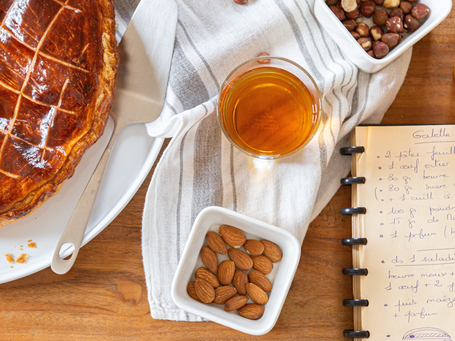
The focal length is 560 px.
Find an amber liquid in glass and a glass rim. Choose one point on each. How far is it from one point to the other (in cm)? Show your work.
Amber liquid in glass: pixel (268, 111), depth ≈ 43.6 cm
Glass rim: pixel (316, 96), depth ≈ 42.9 cm
Difference across the image ≈ 3.8 cm
Depth difference = 43.6 − 42.9 = 0.7 cm
Straight-line distance = √(difference across the image² + depth difference²) = √(3.8² + 0.7²) = 3.9 cm
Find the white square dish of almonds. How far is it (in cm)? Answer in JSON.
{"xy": [236, 268], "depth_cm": 44.0}
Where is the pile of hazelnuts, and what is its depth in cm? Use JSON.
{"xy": [377, 6], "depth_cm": 44.5}
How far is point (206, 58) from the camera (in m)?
0.43
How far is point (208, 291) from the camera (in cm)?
42.9
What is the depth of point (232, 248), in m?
0.44
